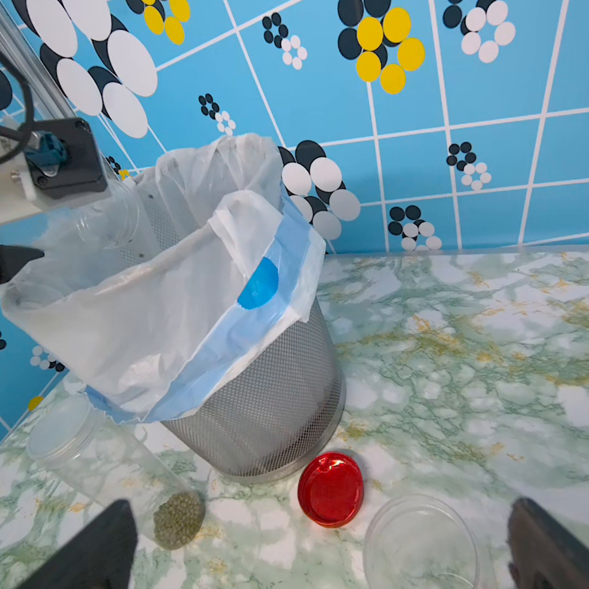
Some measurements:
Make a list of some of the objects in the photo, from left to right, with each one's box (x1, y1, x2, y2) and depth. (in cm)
1. white trash bag: [0, 134, 325, 422]; 25.0 cm
2. mesh trash can: [162, 301, 345, 483]; 36.7 cm
3. red lid: [298, 452, 364, 528]; 37.7 cm

